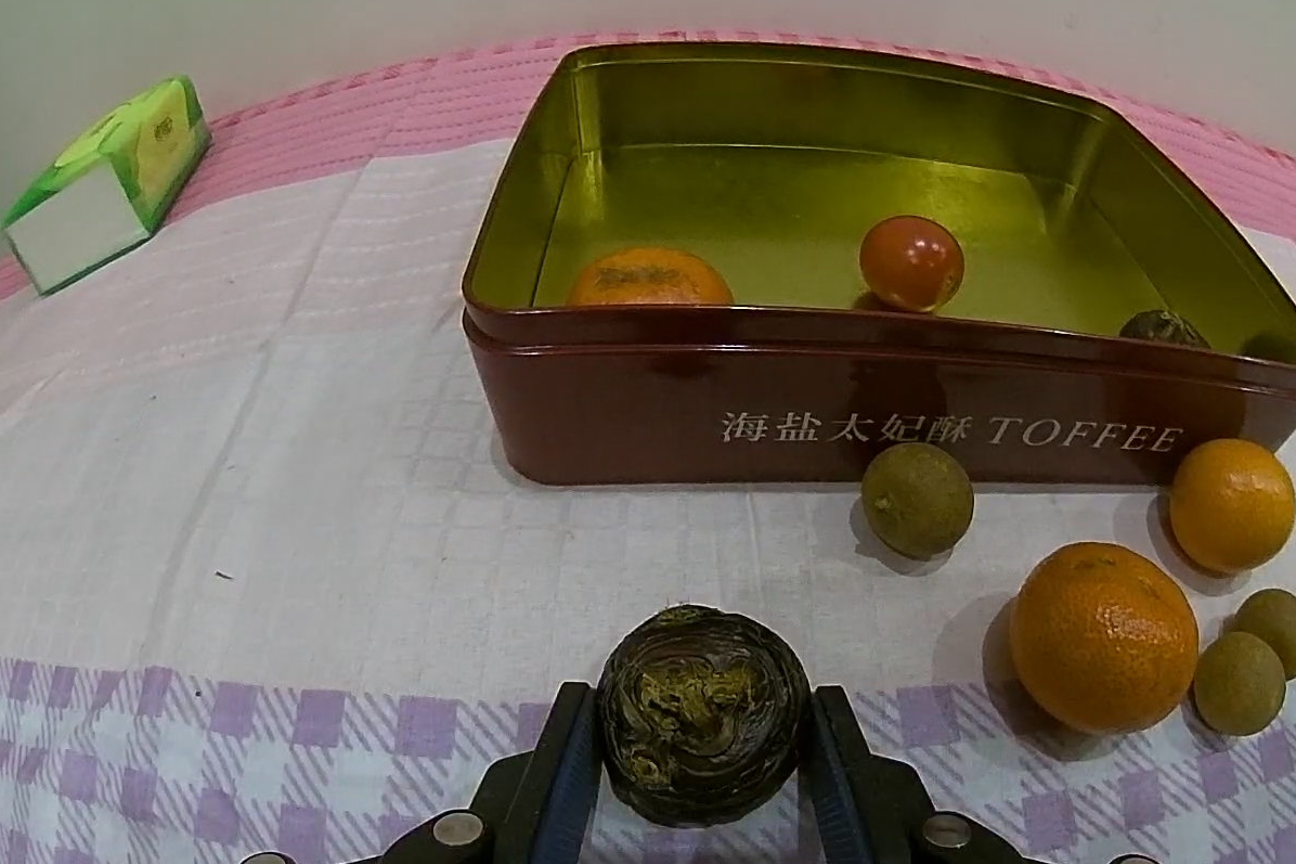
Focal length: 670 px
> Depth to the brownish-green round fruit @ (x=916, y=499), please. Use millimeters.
131
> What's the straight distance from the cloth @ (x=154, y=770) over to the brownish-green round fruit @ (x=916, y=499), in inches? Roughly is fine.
7
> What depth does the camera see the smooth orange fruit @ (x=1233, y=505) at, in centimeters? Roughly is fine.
12
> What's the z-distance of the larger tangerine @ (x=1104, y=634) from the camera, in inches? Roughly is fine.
4
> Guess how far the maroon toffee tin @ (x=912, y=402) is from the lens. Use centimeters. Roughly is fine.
13
